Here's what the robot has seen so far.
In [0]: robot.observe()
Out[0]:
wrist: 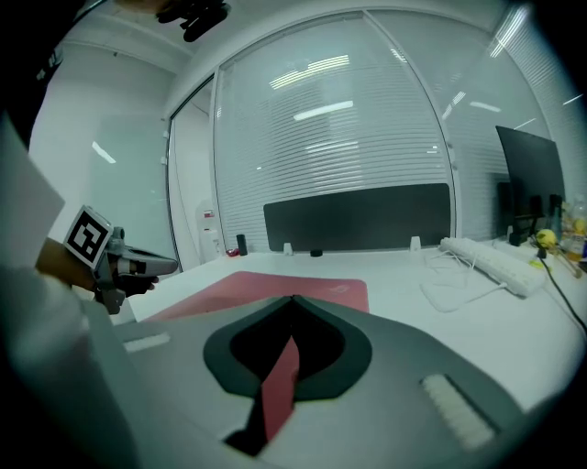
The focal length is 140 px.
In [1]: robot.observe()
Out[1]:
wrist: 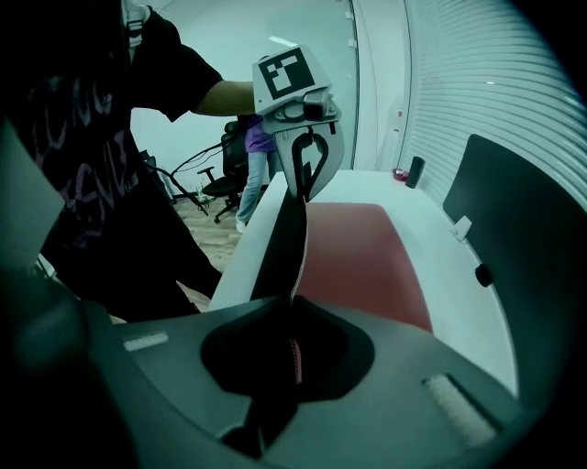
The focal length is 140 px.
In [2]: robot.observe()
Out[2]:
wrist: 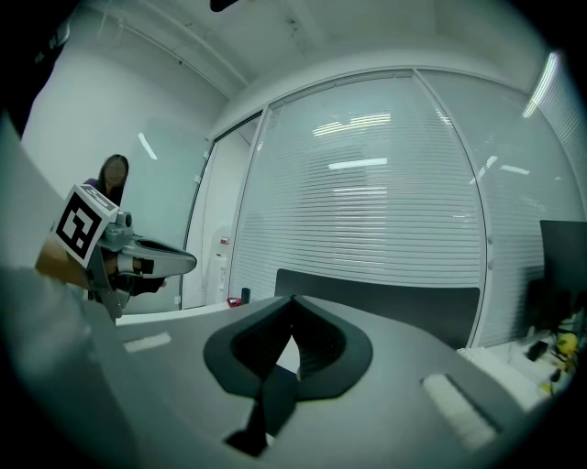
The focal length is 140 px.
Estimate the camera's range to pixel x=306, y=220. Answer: ~0.635 m
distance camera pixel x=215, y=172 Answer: ~1.889 m
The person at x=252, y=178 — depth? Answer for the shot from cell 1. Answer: ~1.190 m
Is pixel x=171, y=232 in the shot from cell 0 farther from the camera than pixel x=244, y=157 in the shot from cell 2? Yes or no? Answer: No
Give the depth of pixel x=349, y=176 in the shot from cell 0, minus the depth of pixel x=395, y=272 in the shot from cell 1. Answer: 0.325 m
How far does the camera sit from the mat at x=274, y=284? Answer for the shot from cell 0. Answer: ~0.373 m
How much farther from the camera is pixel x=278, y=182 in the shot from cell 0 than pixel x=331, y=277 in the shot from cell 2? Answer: 0.128 m
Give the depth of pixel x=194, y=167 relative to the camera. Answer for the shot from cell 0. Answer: ~1.777 m
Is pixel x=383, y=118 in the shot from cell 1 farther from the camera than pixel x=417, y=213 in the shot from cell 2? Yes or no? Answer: Yes
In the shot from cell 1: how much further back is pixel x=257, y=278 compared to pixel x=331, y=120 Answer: ~0.089 m
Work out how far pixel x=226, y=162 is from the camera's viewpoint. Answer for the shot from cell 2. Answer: ~2.037 m
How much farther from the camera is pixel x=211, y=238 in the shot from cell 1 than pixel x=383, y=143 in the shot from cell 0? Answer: 1.095 m
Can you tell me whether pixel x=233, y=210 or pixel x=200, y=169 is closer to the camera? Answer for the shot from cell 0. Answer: Pixel x=233, y=210
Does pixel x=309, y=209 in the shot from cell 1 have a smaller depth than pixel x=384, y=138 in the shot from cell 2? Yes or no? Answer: Yes
